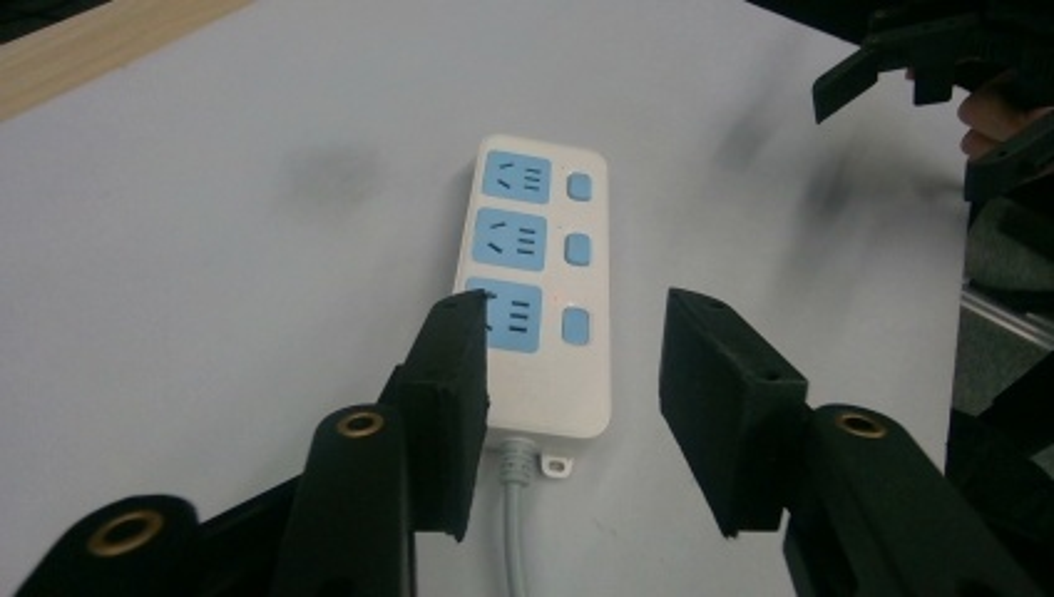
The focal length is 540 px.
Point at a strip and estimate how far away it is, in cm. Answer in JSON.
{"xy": [540, 279], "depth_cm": 24.3}
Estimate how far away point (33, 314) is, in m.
0.232
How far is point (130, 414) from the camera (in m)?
0.215
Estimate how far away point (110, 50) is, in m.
0.329
